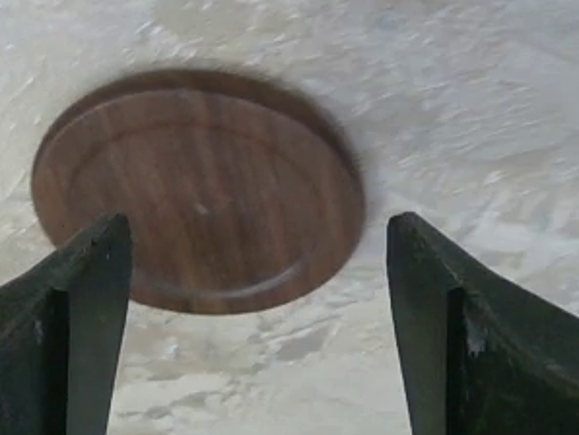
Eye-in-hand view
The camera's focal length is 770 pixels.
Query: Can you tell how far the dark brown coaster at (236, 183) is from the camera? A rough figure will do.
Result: ~199 millimeters
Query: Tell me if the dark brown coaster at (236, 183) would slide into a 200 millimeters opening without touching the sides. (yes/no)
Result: yes
